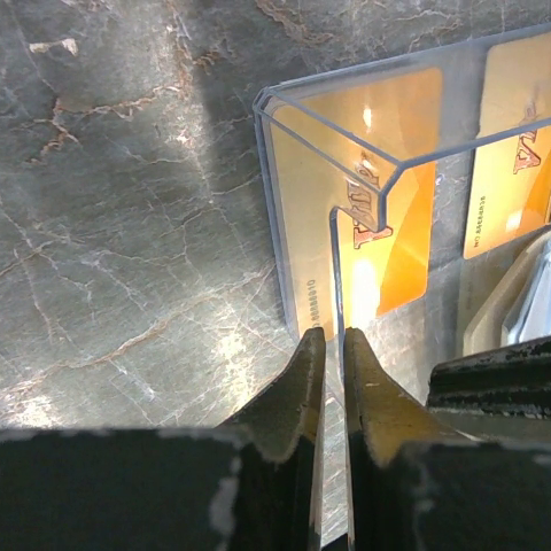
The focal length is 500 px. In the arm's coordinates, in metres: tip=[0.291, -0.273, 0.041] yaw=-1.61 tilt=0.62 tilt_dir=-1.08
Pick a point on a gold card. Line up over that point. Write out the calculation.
Gold card: at (386, 108)
Going straight down, the gripper lands at: (283, 284)
Gap right in the image ~ 0.038 m
Gap up in the image ~ 0.056 m
Image right, in the arm's axes = (cos(yaw), sin(yaw)) = (cos(-1.61), sin(-1.61)) = (-0.039, -0.999)
Image up, in the arm's axes = (-sin(yaw), cos(yaw)) = (0.999, -0.039)
Move = gap right * image right + gap up * image up = 0.038 * (-0.039, -0.999) + 0.056 * (0.999, -0.039) = (0.054, -0.040) m
Goal = tip + move = (0.291, -0.273) + (0.054, -0.040) = (0.345, -0.313) m
Distance to move = sqrt(0.054**2 + (-0.040)**2) = 0.067 m
Lined up to begin with (within 0.02 m)? 0.067 >= 0.02, so no
